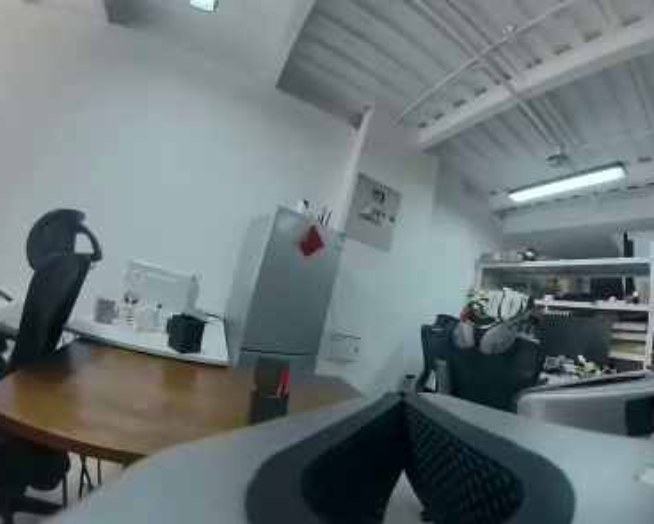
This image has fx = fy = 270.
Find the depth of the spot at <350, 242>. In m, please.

Around 2.295 meters

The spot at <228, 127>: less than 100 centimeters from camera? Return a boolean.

False

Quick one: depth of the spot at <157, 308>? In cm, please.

Around 112.0 centimeters

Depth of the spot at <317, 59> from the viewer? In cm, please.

Around 211.3 centimeters

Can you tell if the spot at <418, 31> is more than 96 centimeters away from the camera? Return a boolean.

True

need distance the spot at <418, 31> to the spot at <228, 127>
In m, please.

Around 1.637 meters

